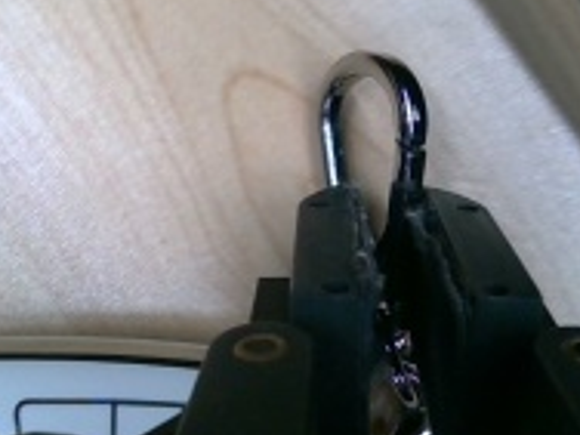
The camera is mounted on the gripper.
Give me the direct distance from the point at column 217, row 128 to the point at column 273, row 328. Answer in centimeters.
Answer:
4.7 centimeters
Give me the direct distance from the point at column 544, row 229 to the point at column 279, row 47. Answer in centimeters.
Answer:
5.6 centimeters
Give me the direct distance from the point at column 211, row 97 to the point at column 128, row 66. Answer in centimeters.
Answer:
1.4 centimeters
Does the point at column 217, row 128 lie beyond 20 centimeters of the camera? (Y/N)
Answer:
N.
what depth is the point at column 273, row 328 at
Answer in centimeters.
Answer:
About 7.6 centimeters from the camera.
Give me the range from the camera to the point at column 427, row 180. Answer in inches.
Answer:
4.3 inches or so.
